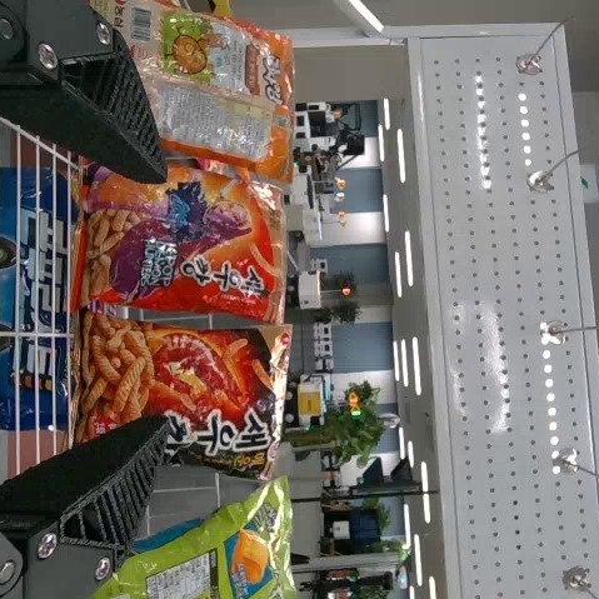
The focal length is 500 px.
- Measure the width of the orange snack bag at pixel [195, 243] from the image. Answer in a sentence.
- It measures about 19.5 cm.
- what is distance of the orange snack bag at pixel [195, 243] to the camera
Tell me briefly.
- Around 48.9 cm.
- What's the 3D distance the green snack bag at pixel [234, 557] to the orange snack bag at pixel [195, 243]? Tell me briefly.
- About 30.7 cm.
